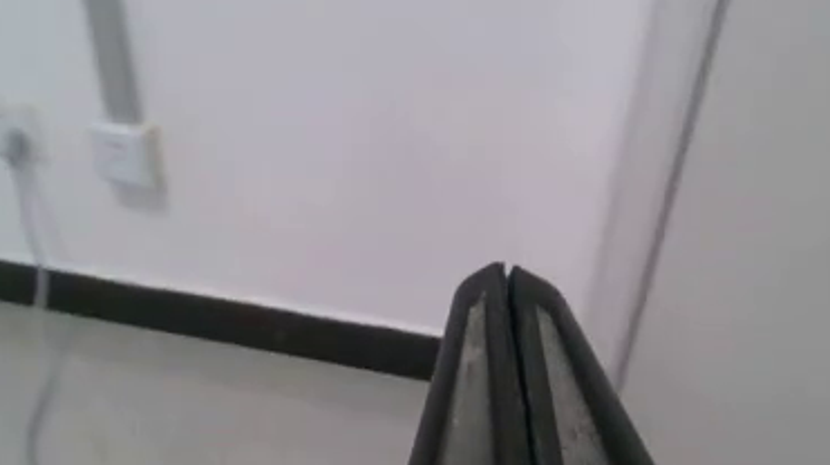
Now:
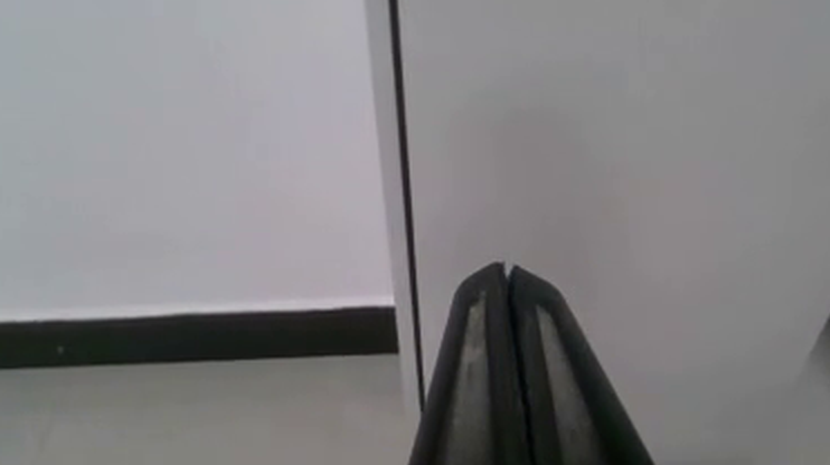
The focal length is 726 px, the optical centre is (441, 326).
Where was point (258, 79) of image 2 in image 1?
[524, 153]
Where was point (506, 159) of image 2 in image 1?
[760, 210]
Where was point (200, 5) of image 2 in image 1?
[501, 93]
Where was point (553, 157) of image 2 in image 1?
[792, 214]
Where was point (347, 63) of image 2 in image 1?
[594, 154]
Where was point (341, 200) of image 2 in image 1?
[555, 258]
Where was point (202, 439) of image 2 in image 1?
[391, 429]
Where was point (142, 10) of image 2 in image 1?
[459, 89]
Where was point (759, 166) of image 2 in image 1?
out of view
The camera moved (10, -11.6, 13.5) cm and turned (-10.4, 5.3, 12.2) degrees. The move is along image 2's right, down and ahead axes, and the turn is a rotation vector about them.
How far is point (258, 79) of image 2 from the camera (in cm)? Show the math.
Match in image 1: (524, 153)
Lens distortion: small
Without the rotation = (524, 153) rotated by (10.4, -5.3, -12.2) degrees = (405, 0)
Disparity in x = 405 − 258 = 147 px
Pixels from centre = 405 − 441 = -36 px
Depth = (focal length × move right − pixels from centre × move ahead) ÷ disparity = (726 × 10 − (-36) × 13.5) ÷ 147 = (7260 − (-486)) ÷ 147 = 7746 ÷ 147 = 52.7 cm
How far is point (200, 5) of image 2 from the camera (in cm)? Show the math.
Match in image 1: (501, 93)
Lens distortion: small
Without the rotation = (501, 93) rotated by (10.4, -5.3, -12.2) degrees = (367, -63)
Disparity in x = 367 − 200 = 167 px
Pixels from centre = 367 − 441 = -74 px
Depth = (focal length × move right − pixels from centre × move ahead) ÷ disparity = (726 × 10 − (-74) × 13.5) ÷ 167 = (7260 − (-999)) ÷ 167 = 8259 ÷ 167 = 49.5 cm
